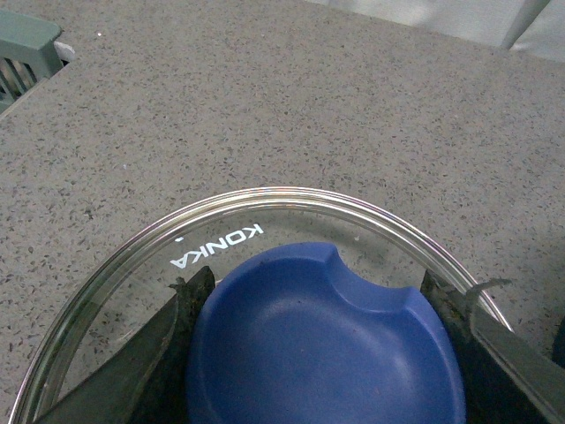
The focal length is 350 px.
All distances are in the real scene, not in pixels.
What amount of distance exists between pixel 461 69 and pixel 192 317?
33.6 centimetres

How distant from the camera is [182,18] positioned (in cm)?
31.1

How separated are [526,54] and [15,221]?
0.448 m

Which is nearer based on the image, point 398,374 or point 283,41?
point 398,374

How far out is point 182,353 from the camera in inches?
2.94

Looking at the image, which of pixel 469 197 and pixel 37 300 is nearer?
pixel 37 300

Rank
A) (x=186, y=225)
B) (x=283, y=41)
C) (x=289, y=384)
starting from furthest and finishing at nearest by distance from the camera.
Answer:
(x=283, y=41), (x=186, y=225), (x=289, y=384)

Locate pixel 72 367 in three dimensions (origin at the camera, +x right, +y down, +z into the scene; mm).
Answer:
(-82, 59, 137)

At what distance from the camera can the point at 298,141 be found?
0.229 m

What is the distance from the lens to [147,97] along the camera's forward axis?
23.9cm

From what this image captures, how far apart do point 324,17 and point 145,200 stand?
0.272 metres

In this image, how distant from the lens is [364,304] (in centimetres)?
8.3

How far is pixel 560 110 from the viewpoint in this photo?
11.55 inches

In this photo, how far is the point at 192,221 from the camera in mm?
142

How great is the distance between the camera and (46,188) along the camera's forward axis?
0.606 feet

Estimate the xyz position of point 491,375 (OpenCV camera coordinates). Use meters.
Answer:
(0.043, 0.032, 0.071)

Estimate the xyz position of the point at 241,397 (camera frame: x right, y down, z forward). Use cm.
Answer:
(-0.8, 3.8, 7.4)

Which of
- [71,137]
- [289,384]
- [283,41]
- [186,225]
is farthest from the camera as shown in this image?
[283,41]

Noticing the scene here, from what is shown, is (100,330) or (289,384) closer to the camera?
(289,384)

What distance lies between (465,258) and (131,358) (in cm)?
17.6

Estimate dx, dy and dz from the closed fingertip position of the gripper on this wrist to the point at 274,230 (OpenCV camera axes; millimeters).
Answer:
(-14, -12, 78)

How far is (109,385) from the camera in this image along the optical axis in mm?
61

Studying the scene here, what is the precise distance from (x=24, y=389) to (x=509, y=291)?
0.679 feet

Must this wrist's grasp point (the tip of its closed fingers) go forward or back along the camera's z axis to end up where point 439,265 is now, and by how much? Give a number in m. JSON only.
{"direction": "forward", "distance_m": 0.037}

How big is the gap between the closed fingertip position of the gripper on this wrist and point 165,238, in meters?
0.067

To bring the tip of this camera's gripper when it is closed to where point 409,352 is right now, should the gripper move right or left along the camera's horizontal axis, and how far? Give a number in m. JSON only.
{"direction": "right", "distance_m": 0.018}

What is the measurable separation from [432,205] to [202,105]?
0.162 metres
